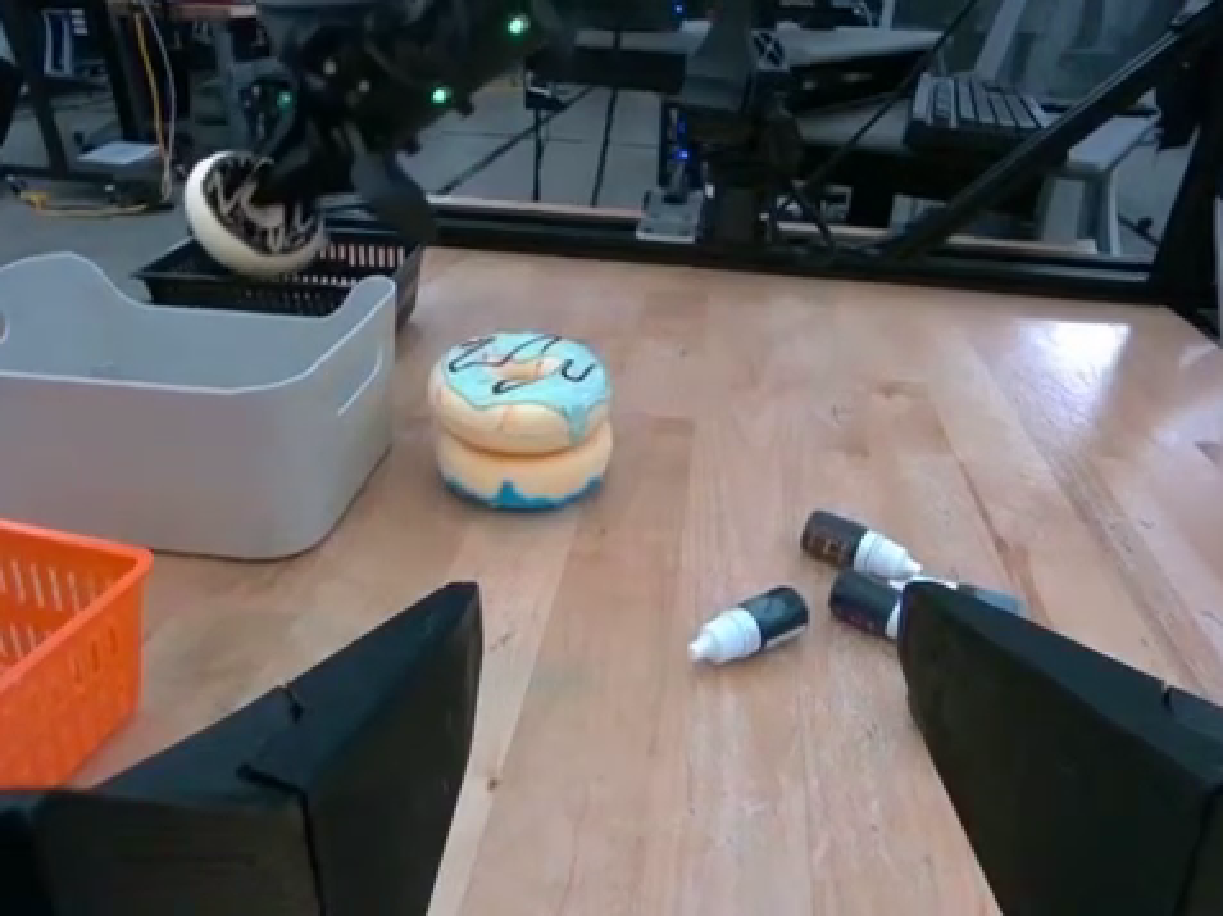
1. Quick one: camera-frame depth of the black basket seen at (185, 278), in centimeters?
~48.1 centimeters
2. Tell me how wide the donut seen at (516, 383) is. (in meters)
~0.081 meters
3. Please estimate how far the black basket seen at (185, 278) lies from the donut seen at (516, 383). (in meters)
~0.250 meters
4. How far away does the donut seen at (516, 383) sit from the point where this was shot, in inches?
~14.3 inches
